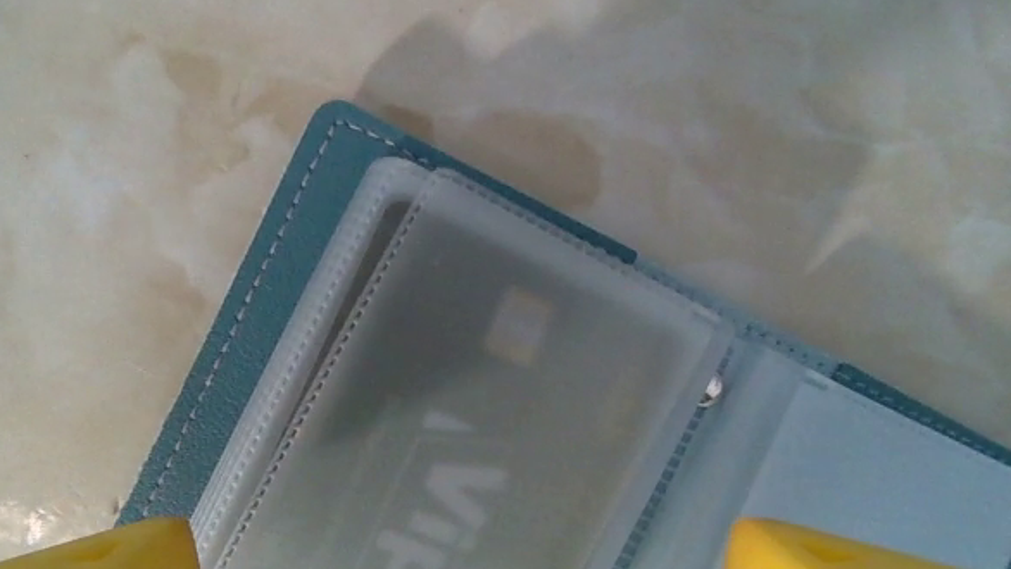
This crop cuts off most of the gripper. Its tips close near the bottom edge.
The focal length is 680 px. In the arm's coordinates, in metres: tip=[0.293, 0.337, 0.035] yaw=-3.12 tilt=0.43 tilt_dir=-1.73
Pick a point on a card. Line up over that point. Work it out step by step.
Card: pixel (459, 445)
Where the gripper would land: (455, 515)
Gap right in the picture ≈ 0.001 m
Gap up in the picture ≈ 0.012 m
Picture right, in the arm's axes = (cos(yaw), sin(yaw)) = (cos(-3.12), sin(-3.12)) = (-1.000, -0.022)
Picture up, in the arm's axes = (-sin(yaw), cos(yaw)) = (0.022, -1.000)
Move = gap right * picture right + gap up * picture up = 0.001 * (-1.000, -0.022) + 0.012 * (0.022, -1.000) = (-0.001, -0.012) m
Goal = tip + move = (0.293, 0.337) + (-0.001, -0.012) = (0.292, 0.325) m
Distance to move = sqrt((-0.001)^2 + (-0.012)^2) = 0.012 m
Lined up before moving (within 0.02 m)? 0.012 < 0.02, so yes
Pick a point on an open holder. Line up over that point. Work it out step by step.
Open holder: pixel (259, 307)
Where the gripper would land: (455, 515)
Gap right in the picture ≈ -0.030 m
Gap up in the picture ≈ 0.034 m
Picture right, in the arm's axes = (cos(yaw), sin(yaw)) = (cos(-3.12), sin(-3.12)) = (-1.000, -0.022)
Picture up, in the arm's axes = (-sin(yaw), cos(yaw)) = (0.022, -1.000)
Move = gap right * picture right + gap up * picture up = -0.030 * (-1.000, -0.022) + 0.034 * (0.022, -1.000) = (0.031, -0.033) m
Goal = tip + move = (0.293, 0.337) + (0.031, -0.033) = (0.324, 0.304) m
Distance to move = sqrt(0.031^2 + (-0.033)^2) = 0.045 m
Lined up before moving (within 0.02 m)? 0.045 >= 0.02, so no
